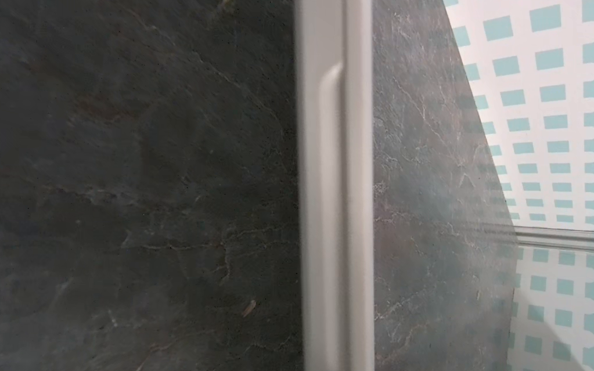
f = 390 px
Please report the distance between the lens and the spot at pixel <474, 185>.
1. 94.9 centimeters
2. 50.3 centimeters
2. 50.3 centimeters
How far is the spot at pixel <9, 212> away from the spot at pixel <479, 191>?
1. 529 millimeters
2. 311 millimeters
1. 529 millimeters
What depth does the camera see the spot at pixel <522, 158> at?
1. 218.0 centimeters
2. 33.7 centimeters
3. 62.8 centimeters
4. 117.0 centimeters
3. 62.8 centimeters
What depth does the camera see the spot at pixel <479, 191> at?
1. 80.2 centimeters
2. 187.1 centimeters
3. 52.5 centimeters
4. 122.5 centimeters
3. 52.5 centimeters
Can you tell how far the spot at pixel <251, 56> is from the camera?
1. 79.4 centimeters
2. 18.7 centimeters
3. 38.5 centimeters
2. 18.7 centimeters
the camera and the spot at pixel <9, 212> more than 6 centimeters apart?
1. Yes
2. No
1. Yes
